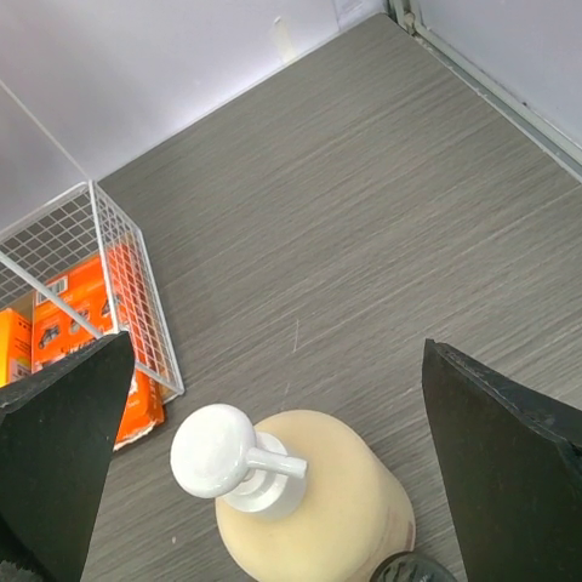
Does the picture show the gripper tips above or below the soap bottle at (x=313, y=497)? The gripper tips appear above the soap bottle at (x=313, y=497) in the picture.
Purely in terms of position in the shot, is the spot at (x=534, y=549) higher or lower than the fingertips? In the shot, the spot at (x=534, y=549) appears lower than the fingertips.
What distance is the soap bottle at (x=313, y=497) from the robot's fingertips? Straight-line range from the fingertips to the soap bottle at (x=313, y=497): 88 millimetres.
